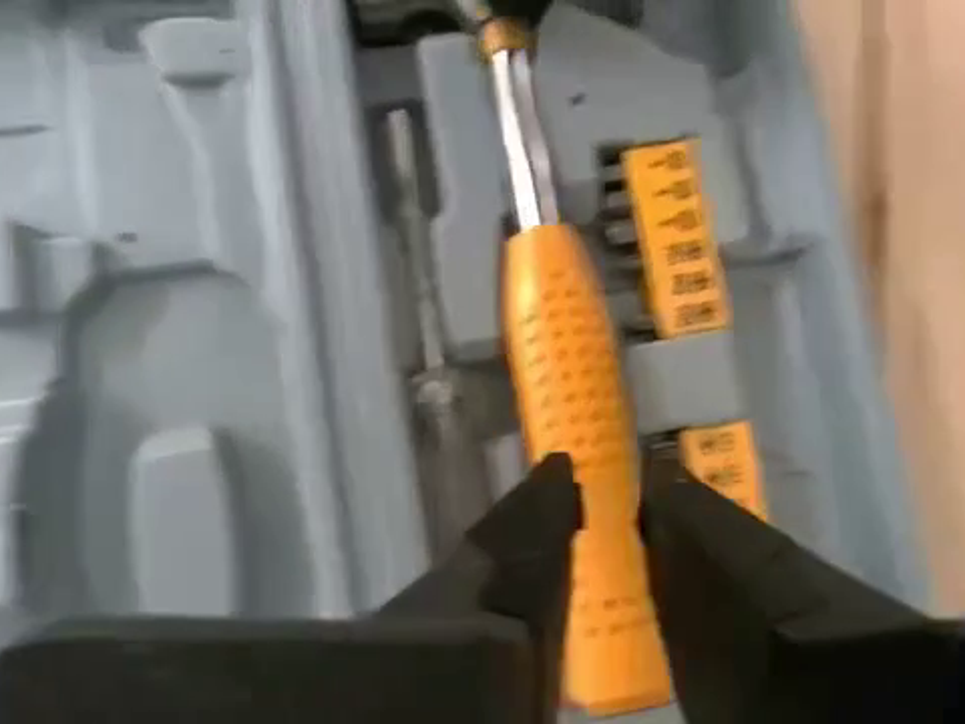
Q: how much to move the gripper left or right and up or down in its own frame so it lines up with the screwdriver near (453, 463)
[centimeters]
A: left 3.3 and down 2.1
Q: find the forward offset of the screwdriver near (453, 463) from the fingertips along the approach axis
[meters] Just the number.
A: 0.046
